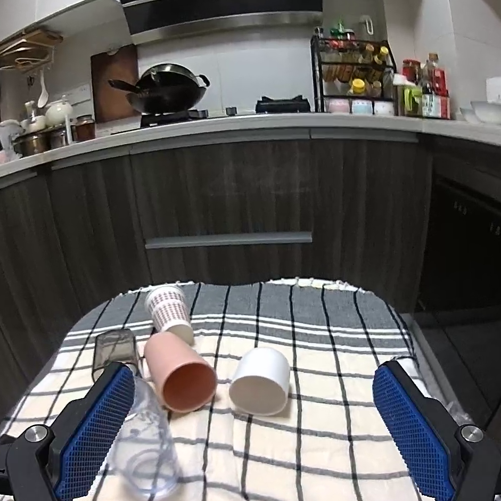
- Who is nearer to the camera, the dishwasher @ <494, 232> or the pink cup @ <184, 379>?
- The pink cup.
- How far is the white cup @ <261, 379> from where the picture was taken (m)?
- Around 0.348 meters.
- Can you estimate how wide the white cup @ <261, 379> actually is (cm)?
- Around 6.3 centimeters.
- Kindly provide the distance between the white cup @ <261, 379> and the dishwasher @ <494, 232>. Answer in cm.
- Around 65.0 centimeters.
